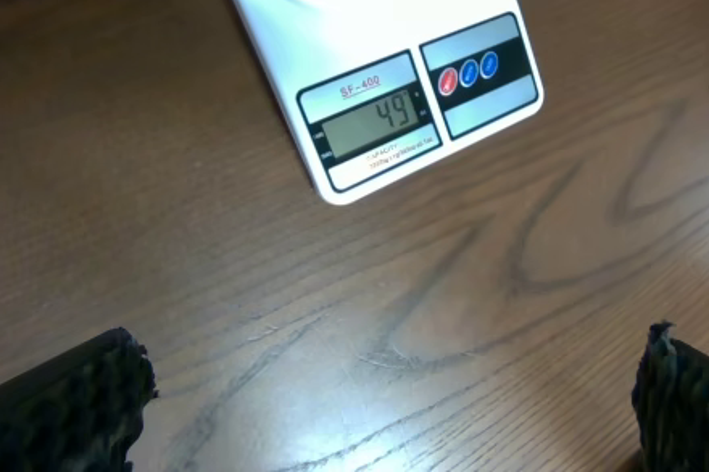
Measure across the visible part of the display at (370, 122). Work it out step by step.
Actual span ≈ 4.9 cm
Edges: (329, 140), (412, 105)
Apparent span = √((412 - 329)² + (140 - 105)²) = 90 px
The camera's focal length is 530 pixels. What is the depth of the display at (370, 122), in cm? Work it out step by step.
Depth = focal length · actual span / apparent span = 530 · 4.9 / 90 = 28.9 cm
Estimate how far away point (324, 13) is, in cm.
26.0
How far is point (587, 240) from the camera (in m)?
0.345
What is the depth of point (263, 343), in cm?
26.3
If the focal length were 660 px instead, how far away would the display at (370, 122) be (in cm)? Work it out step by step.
Depth = focal length · actual span / apparent span = 660 · 4.9 / 90 = 35.9 cm
